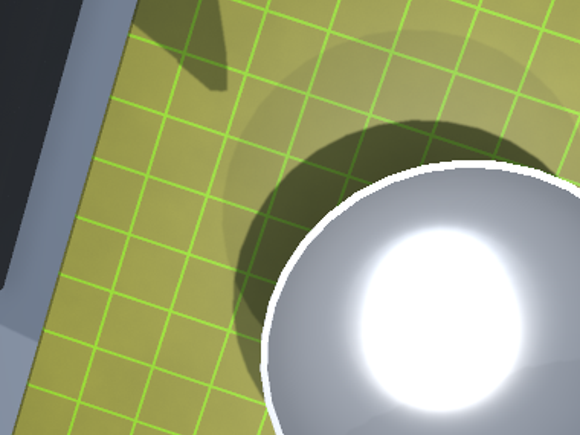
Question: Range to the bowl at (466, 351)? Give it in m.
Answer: 0.359 m

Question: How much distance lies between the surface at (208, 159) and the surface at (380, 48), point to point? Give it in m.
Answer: 0.102 m

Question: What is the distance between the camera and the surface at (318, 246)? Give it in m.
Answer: 0.315 m

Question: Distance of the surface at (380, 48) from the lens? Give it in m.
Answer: 0.335 m

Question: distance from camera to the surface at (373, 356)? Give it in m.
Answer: 0.360 m

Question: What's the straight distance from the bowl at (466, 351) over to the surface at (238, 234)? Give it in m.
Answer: 0.131 m

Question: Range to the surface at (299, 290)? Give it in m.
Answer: 0.324 m

